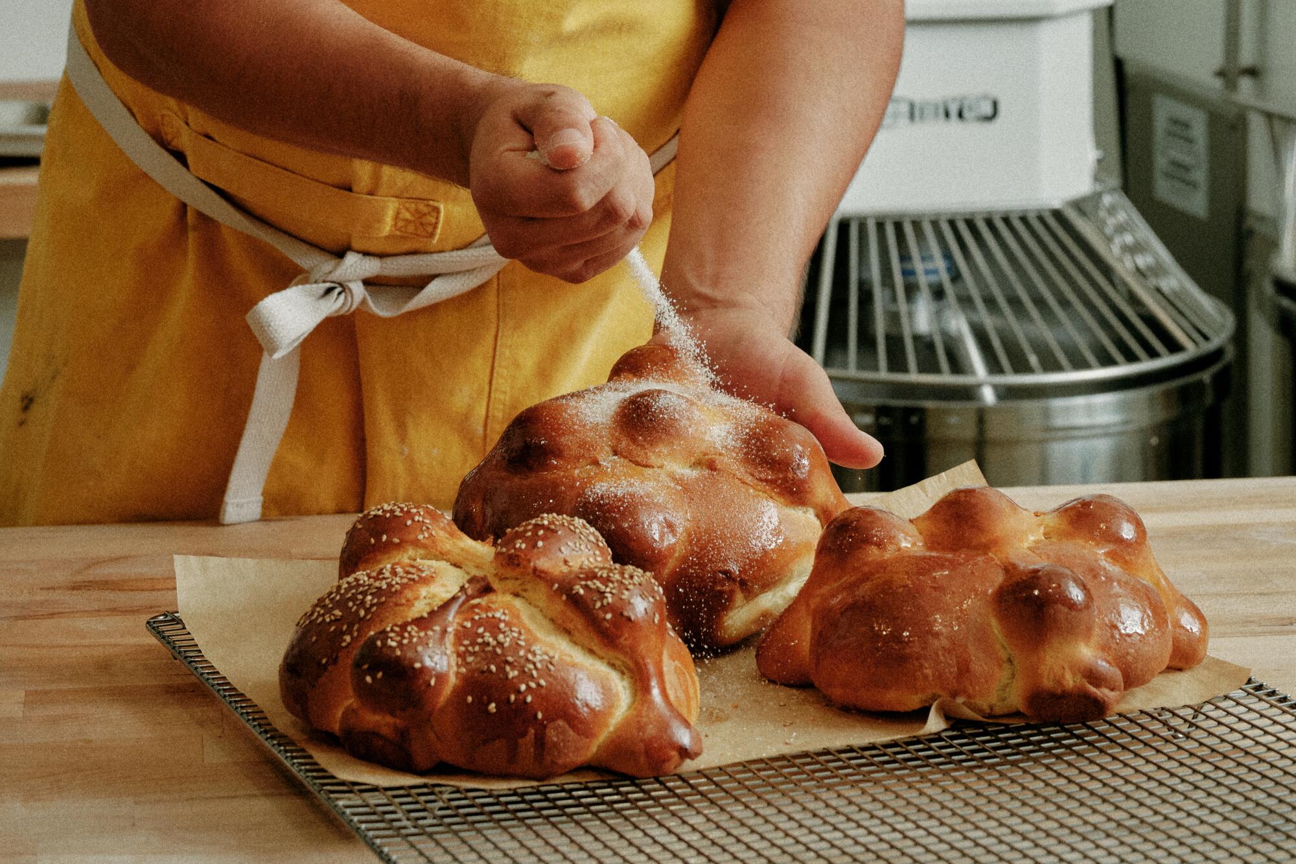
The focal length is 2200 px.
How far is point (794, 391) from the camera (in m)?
1.33
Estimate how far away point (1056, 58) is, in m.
2.06
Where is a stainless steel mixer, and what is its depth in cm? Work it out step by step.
Position in the image: (1021, 346)
Opposite edges: (807, 311), (1227, 377)
Apparent span = √((1227 - 807)² + (377 - 311)²) = 425 px
Physical span ≈ 37.4 cm
Distance = focal length · physical span / apparent span = 2200 · 37.4 / 425 = 193.6 cm
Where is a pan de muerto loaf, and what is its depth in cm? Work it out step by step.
Position in the image: (986, 609)
Opposite edges: (776, 620), (1192, 605)
Apparent span = √((1192 - 776)² + (620 - 605)²) = 416 px
Physical span ≈ 20.7 cm
Distance = focal length · physical span / apparent span = 2200 · 20.7 / 416 = 109.5 cm
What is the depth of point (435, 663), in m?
1.03
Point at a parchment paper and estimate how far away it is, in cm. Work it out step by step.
Position in the image: (727, 680)
Opposite edges: (198, 641), (1232, 688)
Apparent span = √((1232 - 198)² + (688 - 641)²) = 1035 px
Physical span ≈ 53.2 cm
Distance = focal length · physical span / apparent span = 2200 · 53.2 / 1035 = 113.1 cm
